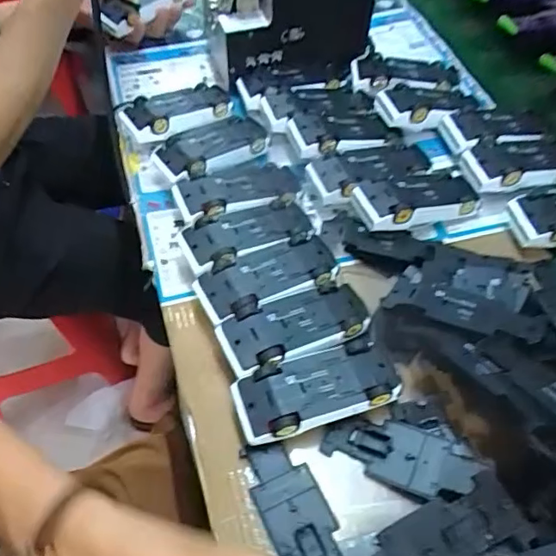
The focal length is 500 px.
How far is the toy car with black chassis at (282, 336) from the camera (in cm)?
43.4
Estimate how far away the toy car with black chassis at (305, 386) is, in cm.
40.2
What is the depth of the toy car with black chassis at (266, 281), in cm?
46.0
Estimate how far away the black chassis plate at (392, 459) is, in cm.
38.3
